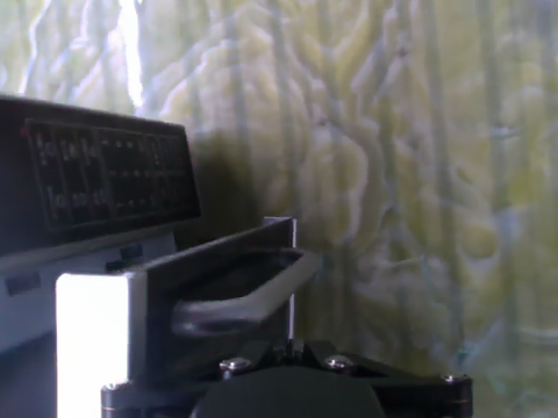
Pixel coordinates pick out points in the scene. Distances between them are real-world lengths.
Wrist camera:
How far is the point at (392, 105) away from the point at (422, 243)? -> 0.113 metres
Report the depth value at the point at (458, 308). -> 0.417 metres
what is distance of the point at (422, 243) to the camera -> 0.418 metres
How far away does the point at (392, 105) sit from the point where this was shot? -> 0.414 metres
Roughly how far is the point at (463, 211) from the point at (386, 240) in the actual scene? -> 0.064 metres
